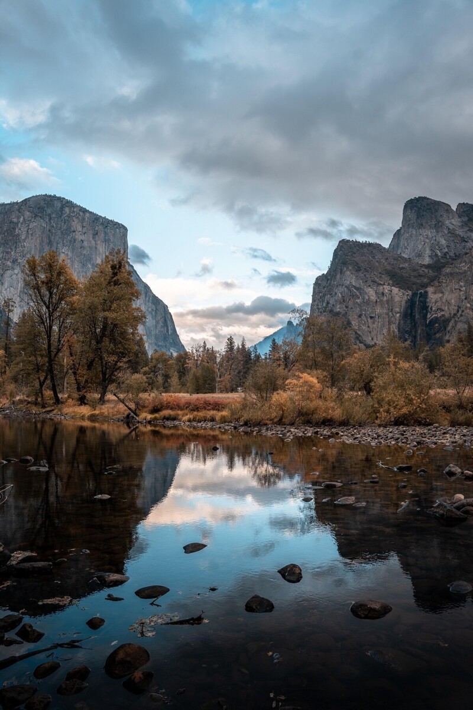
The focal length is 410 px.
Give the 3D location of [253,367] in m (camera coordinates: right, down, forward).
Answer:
(1.69, 1.23, 40.12)

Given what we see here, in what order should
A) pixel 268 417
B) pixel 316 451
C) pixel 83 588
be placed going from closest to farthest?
pixel 83 588 < pixel 316 451 < pixel 268 417

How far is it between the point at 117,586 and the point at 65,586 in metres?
0.75

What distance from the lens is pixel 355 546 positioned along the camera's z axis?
7758 millimetres

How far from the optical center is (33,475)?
13758 millimetres

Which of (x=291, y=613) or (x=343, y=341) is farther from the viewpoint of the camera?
(x=343, y=341)

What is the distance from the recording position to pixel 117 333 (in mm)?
46188

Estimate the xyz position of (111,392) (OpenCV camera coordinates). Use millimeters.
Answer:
(-15030, 4513, 49844)

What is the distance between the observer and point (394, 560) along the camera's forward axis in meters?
7.07

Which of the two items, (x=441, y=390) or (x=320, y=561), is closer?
(x=320, y=561)

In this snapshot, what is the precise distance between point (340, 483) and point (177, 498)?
5041 mm

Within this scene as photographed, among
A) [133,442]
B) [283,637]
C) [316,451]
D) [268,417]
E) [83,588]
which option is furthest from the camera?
[268,417]

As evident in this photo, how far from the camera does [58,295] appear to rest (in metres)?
46.2

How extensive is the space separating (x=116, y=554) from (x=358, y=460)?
1208cm

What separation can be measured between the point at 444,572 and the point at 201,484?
27.0ft

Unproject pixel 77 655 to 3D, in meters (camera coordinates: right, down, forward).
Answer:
(-1.71, 3.24, 4.47)

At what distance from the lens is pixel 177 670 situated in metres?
4.28

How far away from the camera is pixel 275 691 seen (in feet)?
13.1

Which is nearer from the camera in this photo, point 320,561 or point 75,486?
point 320,561

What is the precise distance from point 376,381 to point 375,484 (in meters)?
21.0

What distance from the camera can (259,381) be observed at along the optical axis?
3656 centimetres

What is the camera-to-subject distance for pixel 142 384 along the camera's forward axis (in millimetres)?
43125

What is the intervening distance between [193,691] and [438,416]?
102ft
